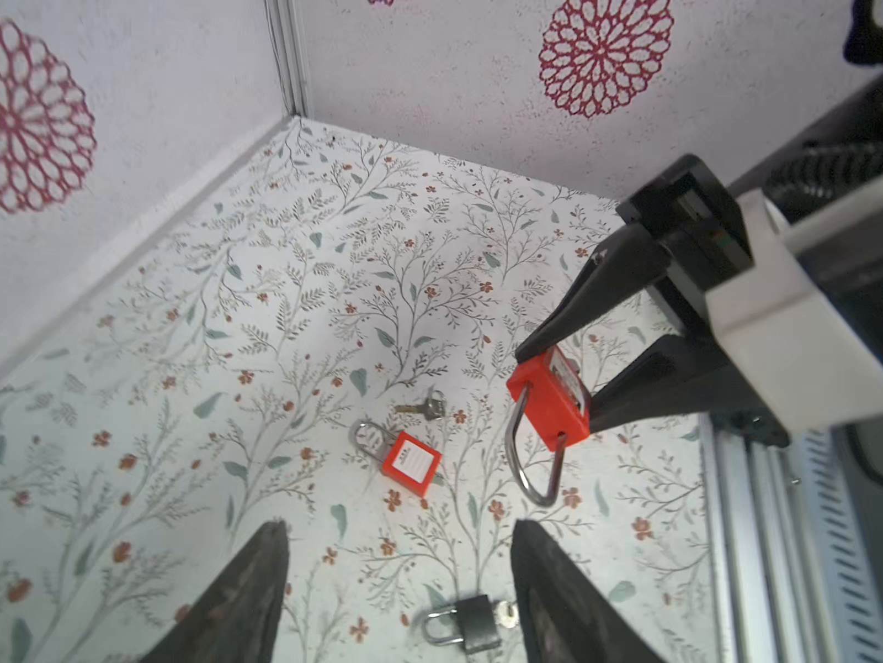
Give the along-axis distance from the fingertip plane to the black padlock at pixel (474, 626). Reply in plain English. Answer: Depth-wise, along the approach, the black padlock at pixel (474, 626) lies in front of the fingers by 96 millimeters.
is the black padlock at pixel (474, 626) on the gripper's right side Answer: yes
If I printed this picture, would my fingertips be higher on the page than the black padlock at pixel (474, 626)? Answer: Yes.
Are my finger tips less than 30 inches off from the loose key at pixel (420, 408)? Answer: yes
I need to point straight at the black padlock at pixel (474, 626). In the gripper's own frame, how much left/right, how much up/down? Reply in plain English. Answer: Aligning the claw with the black padlock at pixel (474, 626) in the end effector's frame takes 60 millimeters to the right and 230 millimeters down.
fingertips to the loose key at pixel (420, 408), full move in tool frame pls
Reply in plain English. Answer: Using the gripper's own axes, the move from the fingertips to the loose key at pixel (420, 408) is 26 millimeters to the right, 160 millimeters down and 255 millimeters forward.
